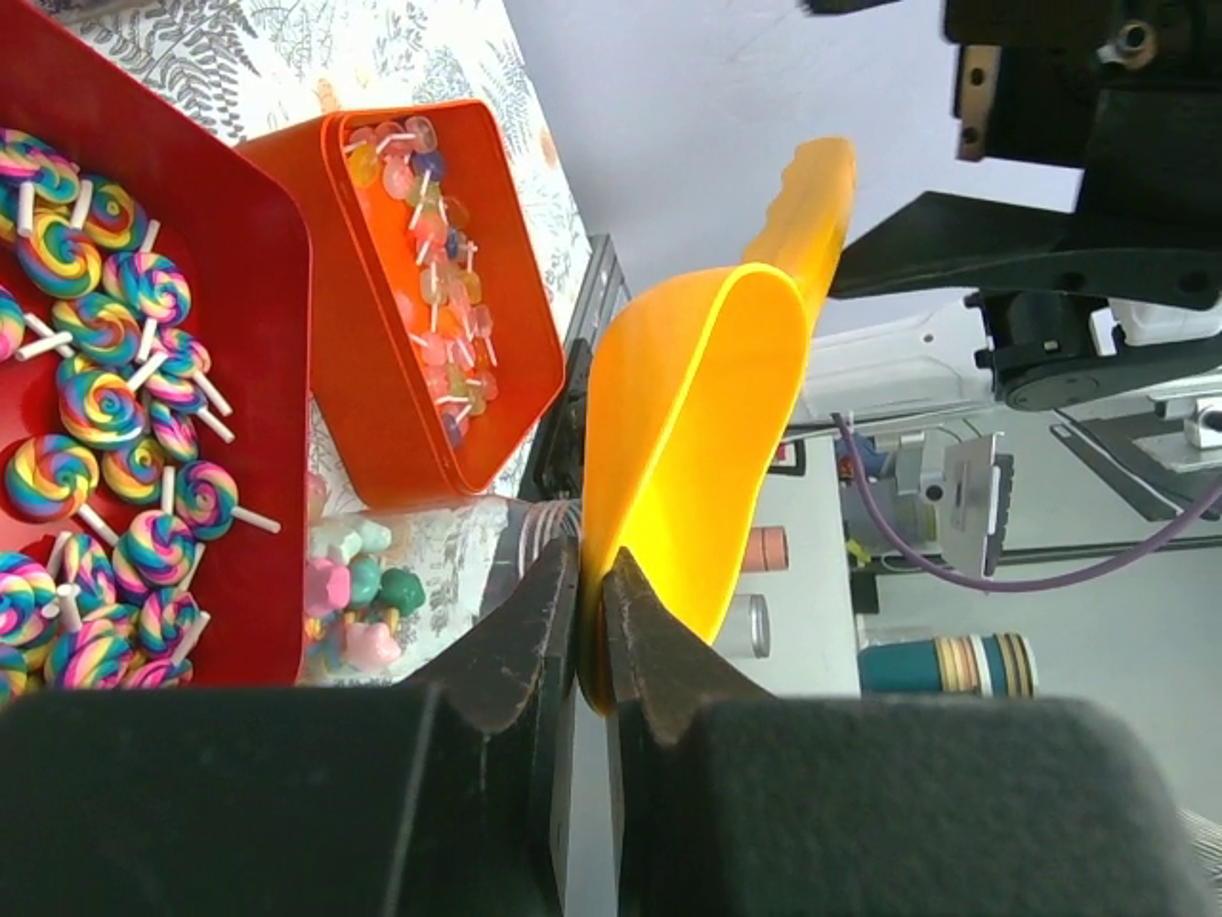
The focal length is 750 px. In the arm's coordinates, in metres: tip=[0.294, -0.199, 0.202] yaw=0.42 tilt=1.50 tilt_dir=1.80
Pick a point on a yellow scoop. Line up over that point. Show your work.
Yellow scoop: pixel (680, 469)
Where the gripper would land: (22, 630)
Offset right in the image ≈ 0.028 m
Offset up in the image ≈ 0.031 m
Image right, in the arm's axes = (cos(yaw), sin(yaw)) = (cos(0.42), sin(0.42)) = (0.913, 0.408)
Image up, in the arm's axes = (-sin(yaw), cos(yaw)) = (-0.408, 0.913)
Move = offset right × image right + offset up × image up = 0.028 × (0.913, 0.408) + 0.031 × (-0.408, 0.913) = (0.013, 0.040) m
Goal = tip + move = (0.294, -0.199) + (0.013, 0.040) = (0.307, -0.159) m
Distance to move = √(0.013² + 0.040²) = 0.042 m
Lined up to begin with (within 0.02 m)? 0.042 ≥ 0.02, so no
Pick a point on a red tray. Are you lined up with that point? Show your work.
Red tray: pixel (235, 237)
Where the gripper would land: (22, 630)
Offset right in the image ≈ 0.010 m
Offset up in the image ≈ 0.147 m
Image right, in the arm's axes = (cos(yaw), sin(yaw)) = (cos(0.42), sin(0.42)) = (0.913, 0.408)
Image up, in the arm's axes = (-sin(yaw), cos(yaw)) = (-0.408, 0.913)
Move = offset right × image right + offset up × image up = 0.010 × (0.913, 0.408) + 0.147 × (-0.408, 0.913) = (-0.051, 0.138) m
Goal = tip + move = (0.294, -0.199) + (-0.051, 0.138) = (0.243, -0.061) m
Distance to move = √((-0.051)² + 0.138²) = 0.147 m
Lined up (within 0.02 m)? 0.147 ≥ 0.02, so no
